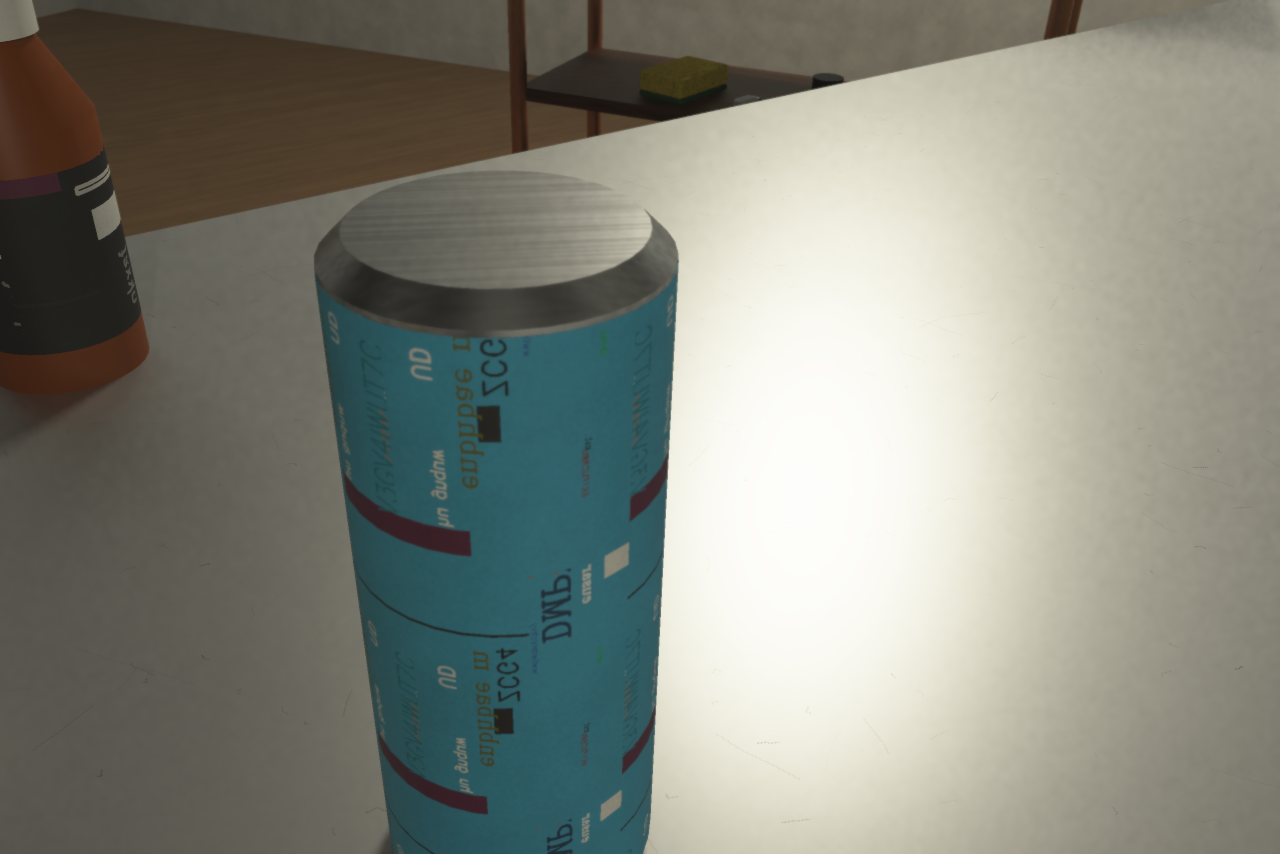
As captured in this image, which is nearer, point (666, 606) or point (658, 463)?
point (658, 463)

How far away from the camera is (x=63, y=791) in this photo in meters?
0.241

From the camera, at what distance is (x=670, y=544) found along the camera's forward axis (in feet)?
1.046

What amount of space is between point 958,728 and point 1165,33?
2.626ft

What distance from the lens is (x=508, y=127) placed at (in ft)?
8.520

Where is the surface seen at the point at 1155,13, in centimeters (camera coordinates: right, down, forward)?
(107.3, -86.1, 235.6)

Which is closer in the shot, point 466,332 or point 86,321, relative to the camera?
point 466,332

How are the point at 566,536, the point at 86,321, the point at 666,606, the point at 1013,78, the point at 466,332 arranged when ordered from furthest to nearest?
the point at 1013,78, the point at 86,321, the point at 666,606, the point at 566,536, the point at 466,332

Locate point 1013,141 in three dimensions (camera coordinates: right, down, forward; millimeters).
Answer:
(211, -162, 641)

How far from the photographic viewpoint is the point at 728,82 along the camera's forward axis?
141.8 cm

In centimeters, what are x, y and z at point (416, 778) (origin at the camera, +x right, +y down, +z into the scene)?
(-3.9, 6.1, 19.6)

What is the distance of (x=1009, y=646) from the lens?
11.31 inches

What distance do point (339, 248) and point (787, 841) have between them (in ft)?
0.505

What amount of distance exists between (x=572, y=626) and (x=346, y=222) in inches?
2.72

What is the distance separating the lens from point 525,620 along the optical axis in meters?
0.171

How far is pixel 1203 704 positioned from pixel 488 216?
213 mm

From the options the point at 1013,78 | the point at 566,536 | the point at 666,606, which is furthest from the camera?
the point at 1013,78

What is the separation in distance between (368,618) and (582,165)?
0.433 m

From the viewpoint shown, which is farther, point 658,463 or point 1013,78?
point 1013,78

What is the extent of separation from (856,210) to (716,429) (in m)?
0.215

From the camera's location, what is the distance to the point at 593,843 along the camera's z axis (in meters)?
0.205

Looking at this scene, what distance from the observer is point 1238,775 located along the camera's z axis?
25.4cm

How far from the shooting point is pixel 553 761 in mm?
189
